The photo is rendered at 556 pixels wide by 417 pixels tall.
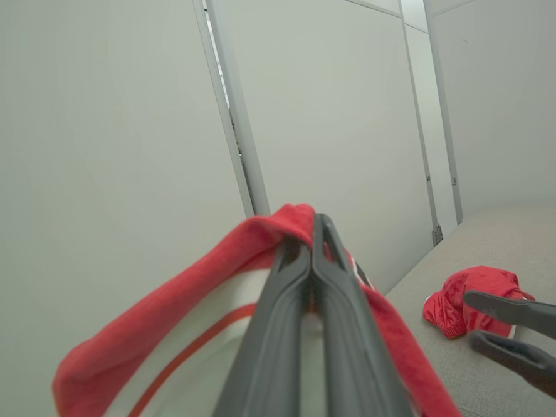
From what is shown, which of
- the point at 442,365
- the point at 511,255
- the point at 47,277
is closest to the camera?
the point at 442,365

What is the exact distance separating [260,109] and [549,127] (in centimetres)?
99.7

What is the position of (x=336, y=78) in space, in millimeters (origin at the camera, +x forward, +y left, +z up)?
(968, -191, 424)

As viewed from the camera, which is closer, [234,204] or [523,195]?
[234,204]

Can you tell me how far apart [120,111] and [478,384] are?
2.425ft

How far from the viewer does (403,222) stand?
4.177ft

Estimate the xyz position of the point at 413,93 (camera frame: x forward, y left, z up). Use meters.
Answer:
(1.322, -0.620, 0.528)

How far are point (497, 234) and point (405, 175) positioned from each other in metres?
0.496

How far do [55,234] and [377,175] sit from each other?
0.971 meters

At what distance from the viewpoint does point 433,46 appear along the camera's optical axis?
1.141 meters

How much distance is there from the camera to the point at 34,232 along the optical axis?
50.8 centimetres

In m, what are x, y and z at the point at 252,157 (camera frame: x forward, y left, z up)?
(0.774, 0.060, 0.128)

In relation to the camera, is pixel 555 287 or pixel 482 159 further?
pixel 482 159

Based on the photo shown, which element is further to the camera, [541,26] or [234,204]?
[541,26]

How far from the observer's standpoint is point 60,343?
526 mm

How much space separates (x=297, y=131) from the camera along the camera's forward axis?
859mm

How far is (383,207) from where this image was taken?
1163 mm

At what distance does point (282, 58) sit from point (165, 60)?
316 millimetres

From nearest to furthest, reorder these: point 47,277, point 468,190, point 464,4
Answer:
point 47,277 → point 464,4 → point 468,190

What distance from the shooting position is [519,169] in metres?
1.036

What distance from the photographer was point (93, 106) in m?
0.557

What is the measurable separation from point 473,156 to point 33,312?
1384mm

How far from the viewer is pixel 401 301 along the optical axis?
0.668 metres
